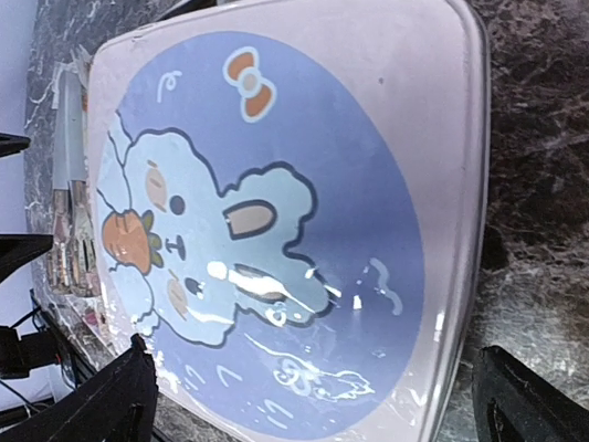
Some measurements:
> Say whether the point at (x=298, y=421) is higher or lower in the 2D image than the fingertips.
lower
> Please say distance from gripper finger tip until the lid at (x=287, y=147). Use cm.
6.5
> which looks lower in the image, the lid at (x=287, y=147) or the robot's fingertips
the robot's fingertips
